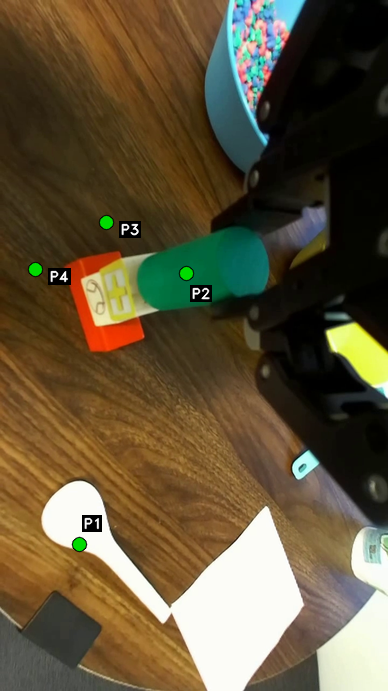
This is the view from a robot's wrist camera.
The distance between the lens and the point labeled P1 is 10 inches.
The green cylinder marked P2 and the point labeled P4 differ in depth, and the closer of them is the green cylinder marked P2.
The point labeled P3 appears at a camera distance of 11 inches.
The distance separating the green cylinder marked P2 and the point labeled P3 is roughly 6 inches.
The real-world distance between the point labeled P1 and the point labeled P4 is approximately 7 inches.
